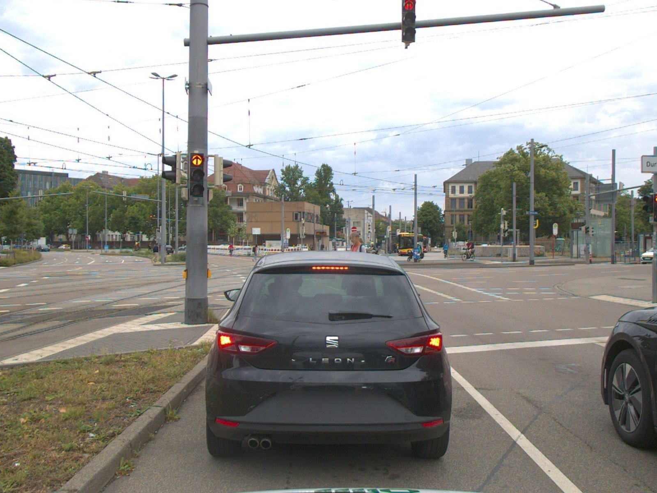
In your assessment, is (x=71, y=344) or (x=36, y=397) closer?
(x=36, y=397)

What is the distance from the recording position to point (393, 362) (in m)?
4.16

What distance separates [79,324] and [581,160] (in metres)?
27.7

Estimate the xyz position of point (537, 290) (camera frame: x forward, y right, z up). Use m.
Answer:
(24.63, 7.78, -1.57)

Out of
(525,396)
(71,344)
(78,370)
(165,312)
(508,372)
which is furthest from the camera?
(165,312)

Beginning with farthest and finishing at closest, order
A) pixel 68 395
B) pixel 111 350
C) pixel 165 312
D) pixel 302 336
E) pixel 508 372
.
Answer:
pixel 165 312 → pixel 111 350 → pixel 508 372 → pixel 68 395 → pixel 302 336

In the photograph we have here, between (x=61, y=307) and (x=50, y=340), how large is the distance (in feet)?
22.1

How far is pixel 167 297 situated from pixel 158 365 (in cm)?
1342

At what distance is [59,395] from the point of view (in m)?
6.35

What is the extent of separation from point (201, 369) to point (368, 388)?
3.83 m

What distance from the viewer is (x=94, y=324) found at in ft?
44.1

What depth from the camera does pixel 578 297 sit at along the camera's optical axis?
21670 millimetres

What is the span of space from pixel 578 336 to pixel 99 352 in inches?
322

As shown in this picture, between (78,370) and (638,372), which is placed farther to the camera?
(78,370)

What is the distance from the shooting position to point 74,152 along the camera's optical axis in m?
28.3

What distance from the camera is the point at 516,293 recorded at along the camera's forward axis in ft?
75.1

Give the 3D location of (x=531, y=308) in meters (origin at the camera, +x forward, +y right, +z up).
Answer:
(17.92, 5.49, -1.59)

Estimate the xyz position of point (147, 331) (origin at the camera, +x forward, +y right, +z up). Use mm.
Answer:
(11883, -3239, -1445)

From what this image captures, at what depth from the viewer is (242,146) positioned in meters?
27.5

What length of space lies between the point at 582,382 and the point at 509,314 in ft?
28.4

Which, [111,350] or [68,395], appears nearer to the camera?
[68,395]

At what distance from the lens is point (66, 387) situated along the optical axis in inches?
262

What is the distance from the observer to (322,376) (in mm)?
4122
